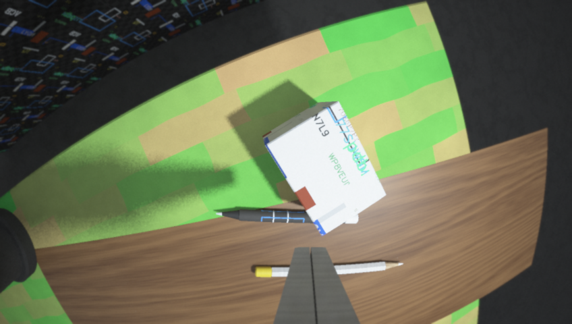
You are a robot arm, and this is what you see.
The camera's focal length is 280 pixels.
(1) I want to know how far the pencil at (339, 268) is from the camera. No need to be exact.
Solution: ~24 cm
(2) How far from the box at (324, 165) is the pencil at (339, 268)? No need to be exact.
Solution: ~12 cm
(3) ok so the pen at (274, 216) and pixel (466, 76), which one is further away from the camera in this shot
Solution: pixel (466, 76)
(4) Say the depth of pixel (341, 151). No need to be exact.
Solution: ~17 cm
(5) Depth to the box at (324, 165), please. No need to be exact.
Solution: ~17 cm
(6) Pixel (197, 210) is it farther from camera than pixel (516, 52)? Answer yes or no.
Solution: no
(7) Give the 3D distance separating the pen at (274, 216) and pixel (341, 151). No need to be exact.
Solution: ~8 cm
